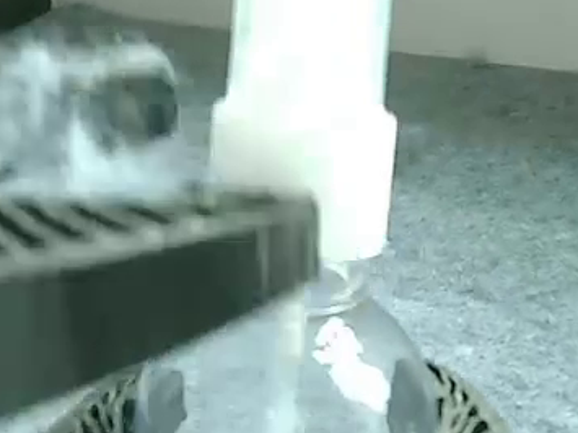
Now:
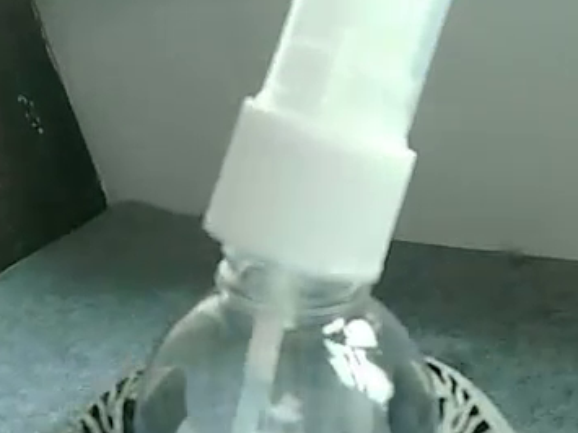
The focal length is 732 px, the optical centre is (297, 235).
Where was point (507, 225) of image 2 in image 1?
[473, 29]
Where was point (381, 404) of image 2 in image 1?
moved
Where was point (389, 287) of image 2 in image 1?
hidden
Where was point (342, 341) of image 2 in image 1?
moved
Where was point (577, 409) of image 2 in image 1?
[523, 190]
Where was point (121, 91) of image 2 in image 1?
out of view
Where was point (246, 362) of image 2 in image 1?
moved
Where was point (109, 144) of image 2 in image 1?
out of view
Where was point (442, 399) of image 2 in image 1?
on the gripper
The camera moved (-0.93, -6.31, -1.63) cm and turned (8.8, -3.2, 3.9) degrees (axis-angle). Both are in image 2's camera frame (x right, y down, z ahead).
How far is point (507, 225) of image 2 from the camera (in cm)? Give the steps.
In image 1: (473, 29)
Lens distortion: small
Without the rotation = (473, 29) rotated by (-8.8, 3.2, -3.9) degrees = (500, 132)
Disparity in y = 132 - 225 = -93 px
Pixels from centre = 132 - 235 = -103 px
Depth = (focal length * move down - pixels from centre * move ahead) / disparity = (732 * (-6.31) - (-103) * (-1.63)) / (-93) = (-4618.92 - 167.89) / (-93) = -4786.81 / (-93) = 51.5 cm
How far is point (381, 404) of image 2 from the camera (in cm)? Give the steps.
In image 1: it moved, so can't triangulate
Depth by eye ~ 10.2 cm
